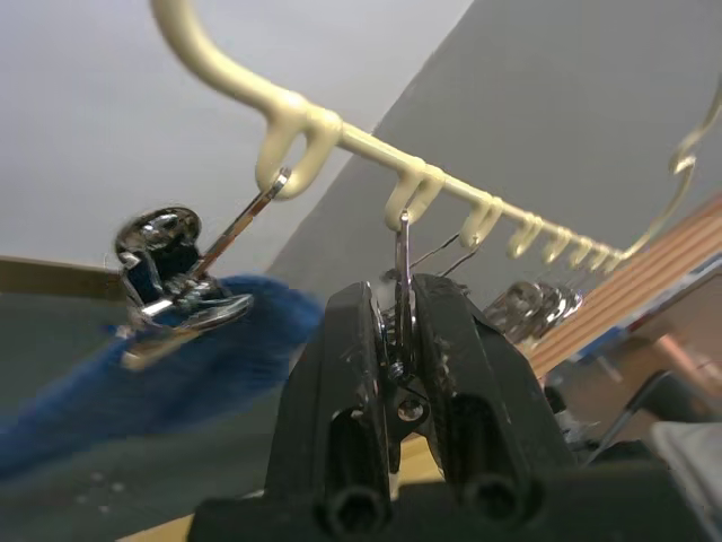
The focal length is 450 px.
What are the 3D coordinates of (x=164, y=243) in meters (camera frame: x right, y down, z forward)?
(-0.063, -0.009, 0.140)

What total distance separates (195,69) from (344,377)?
80 millimetres

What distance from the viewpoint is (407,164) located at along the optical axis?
129 millimetres

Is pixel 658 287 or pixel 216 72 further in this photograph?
pixel 658 287

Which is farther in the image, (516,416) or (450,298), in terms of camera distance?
(450,298)

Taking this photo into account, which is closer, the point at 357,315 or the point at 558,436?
the point at 558,436

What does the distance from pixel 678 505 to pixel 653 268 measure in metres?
0.515

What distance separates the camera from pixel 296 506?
5.2cm

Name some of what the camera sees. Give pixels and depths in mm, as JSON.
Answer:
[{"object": "clip", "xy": [403, 295], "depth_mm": 95}]

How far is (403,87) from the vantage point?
1017 mm

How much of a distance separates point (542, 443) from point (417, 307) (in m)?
0.035

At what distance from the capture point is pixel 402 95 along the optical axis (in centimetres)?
103.0

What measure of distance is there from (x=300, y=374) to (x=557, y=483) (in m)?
0.040

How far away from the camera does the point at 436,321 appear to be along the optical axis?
7.9 centimetres

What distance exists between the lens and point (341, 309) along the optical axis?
8.8cm

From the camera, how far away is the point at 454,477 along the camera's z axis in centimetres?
6.6

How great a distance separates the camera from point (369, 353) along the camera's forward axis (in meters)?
0.074

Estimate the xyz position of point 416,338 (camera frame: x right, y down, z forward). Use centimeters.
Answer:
(1.0, 1.3, 8.7)
